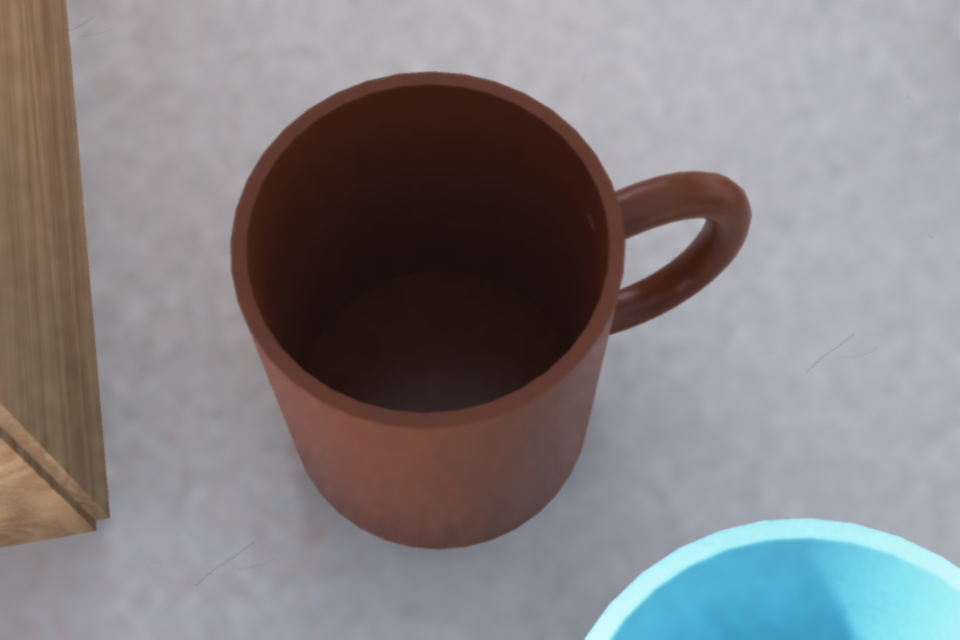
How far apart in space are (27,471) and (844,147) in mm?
226

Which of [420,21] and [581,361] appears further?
[420,21]

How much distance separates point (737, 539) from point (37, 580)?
0.187m

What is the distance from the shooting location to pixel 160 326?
1.183ft

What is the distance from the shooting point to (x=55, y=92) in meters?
0.362

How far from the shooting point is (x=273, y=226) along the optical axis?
287mm

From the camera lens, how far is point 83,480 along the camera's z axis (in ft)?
1.050

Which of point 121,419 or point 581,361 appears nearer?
point 581,361

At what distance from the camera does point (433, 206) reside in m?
0.329

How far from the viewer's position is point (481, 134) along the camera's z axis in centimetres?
29.5

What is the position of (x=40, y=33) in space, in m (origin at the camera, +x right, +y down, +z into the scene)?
(-0.111, -0.072, 0.355)

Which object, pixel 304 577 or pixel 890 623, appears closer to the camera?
pixel 890 623

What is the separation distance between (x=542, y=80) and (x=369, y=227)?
8.6cm

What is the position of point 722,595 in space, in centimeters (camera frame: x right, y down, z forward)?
(4.2, 4.8, 24.6)

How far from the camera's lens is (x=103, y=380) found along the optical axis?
35.5 cm

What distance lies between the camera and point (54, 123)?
13.94 inches

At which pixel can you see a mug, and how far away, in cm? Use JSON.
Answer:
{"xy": [451, 295], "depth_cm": 36.0}

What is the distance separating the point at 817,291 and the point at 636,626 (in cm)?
15.8
